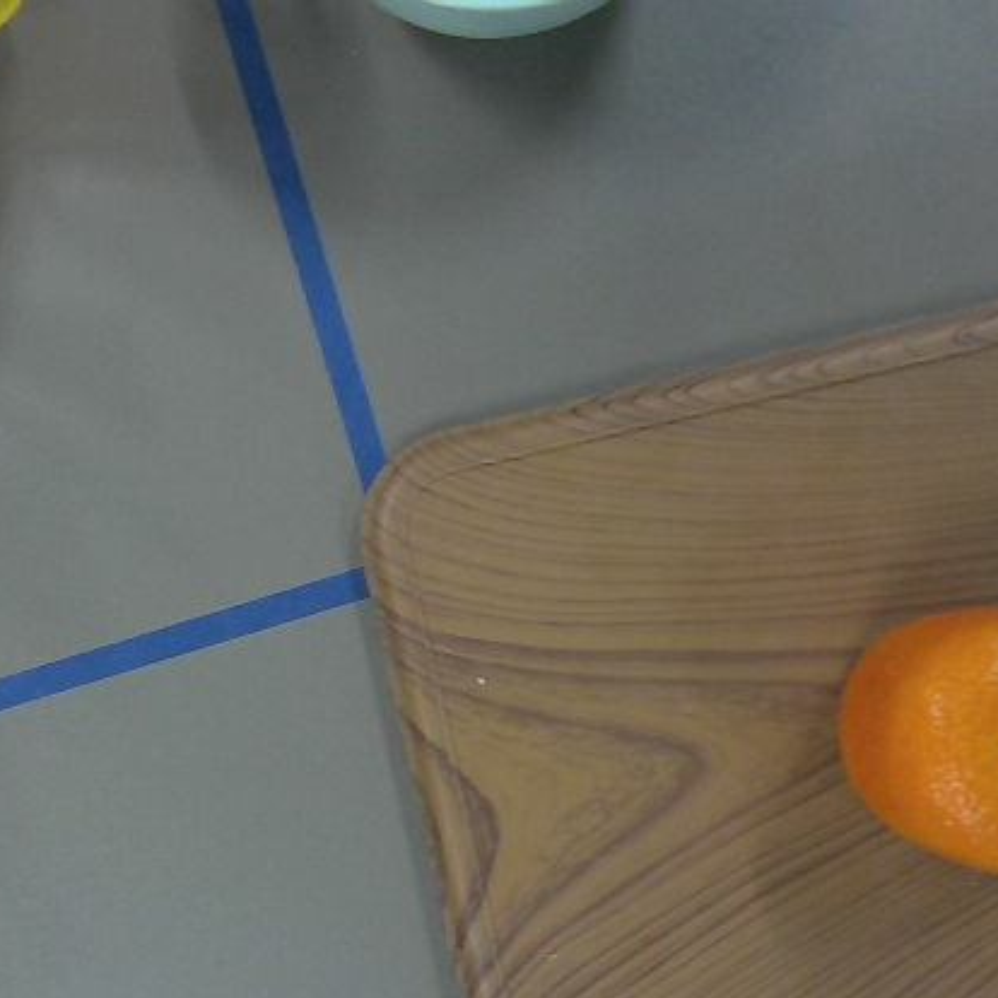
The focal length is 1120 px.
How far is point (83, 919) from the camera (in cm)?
35.2
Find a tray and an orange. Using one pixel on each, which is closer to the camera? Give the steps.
Tray: pixel (635, 584), depth ≈ 33.6 cm
Orange: pixel (987, 717), depth ≈ 28.4 cm
Depths: 28.4 < 33.6
Closer: orange
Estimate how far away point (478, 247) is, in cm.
35.5
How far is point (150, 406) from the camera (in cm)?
35.7
